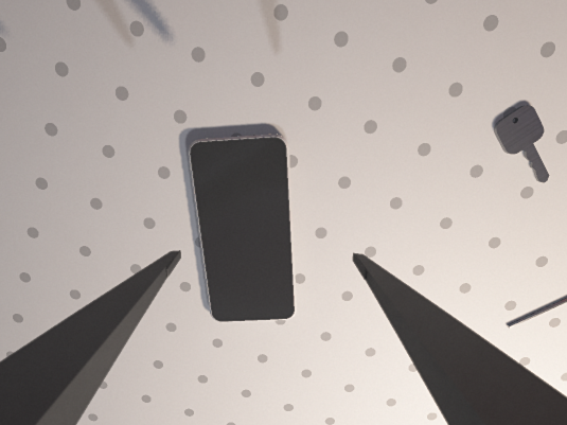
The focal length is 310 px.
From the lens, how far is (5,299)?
0.847 ft

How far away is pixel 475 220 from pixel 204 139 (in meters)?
0.218

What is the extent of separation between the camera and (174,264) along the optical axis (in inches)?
5.34

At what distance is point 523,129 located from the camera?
0.740 feet

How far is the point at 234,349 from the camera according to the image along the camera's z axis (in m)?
0.275

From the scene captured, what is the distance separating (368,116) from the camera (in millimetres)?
224

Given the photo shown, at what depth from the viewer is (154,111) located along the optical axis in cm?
22.0

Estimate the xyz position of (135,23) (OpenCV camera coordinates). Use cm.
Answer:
(-10.1, -12.8, 20.5)

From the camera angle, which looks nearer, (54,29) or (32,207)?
(54,29)

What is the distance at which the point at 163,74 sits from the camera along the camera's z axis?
21.3 centimetres

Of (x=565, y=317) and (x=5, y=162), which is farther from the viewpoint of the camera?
(x=565, y=317)

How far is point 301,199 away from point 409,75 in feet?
0.375

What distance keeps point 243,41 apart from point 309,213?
0.431 ft

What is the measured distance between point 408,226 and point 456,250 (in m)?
0.046

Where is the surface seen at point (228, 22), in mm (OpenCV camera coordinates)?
(-37, -128, 206)

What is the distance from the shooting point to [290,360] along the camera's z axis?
0.279 m

